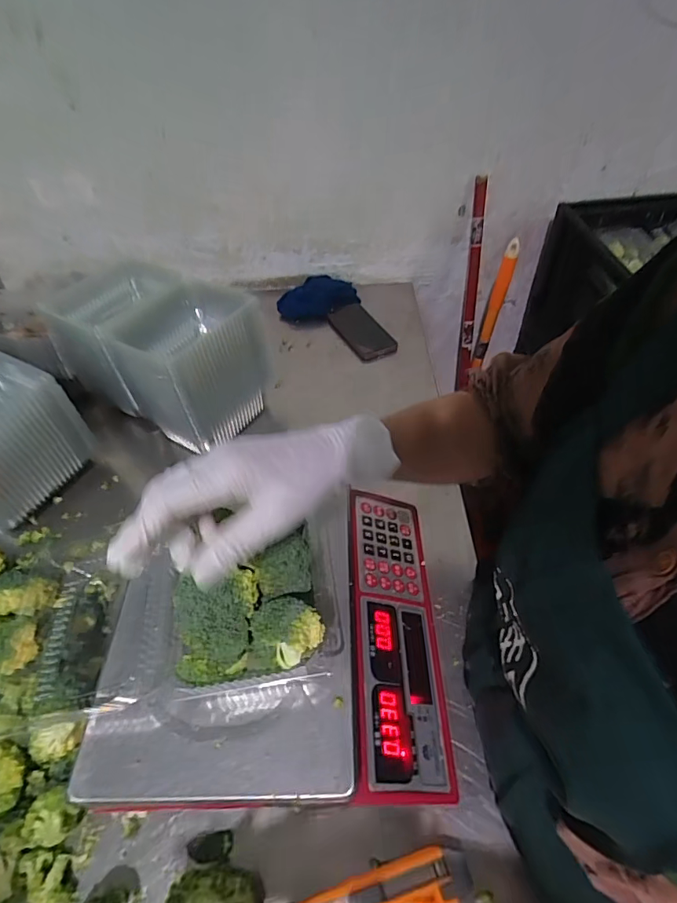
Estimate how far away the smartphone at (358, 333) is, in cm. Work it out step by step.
Edge pixels: (338, 308), (384, 357)
True size across the view ~ 12.8 cm
Size in pixels = sqrt((384 - 338)**2 + (357 - 308)**2) = 67 px
Focal length ~ 470 px
Distance from the camera = focal length * true size / size in pixels = 470 * 12.8 / 67 = 89.8 cm
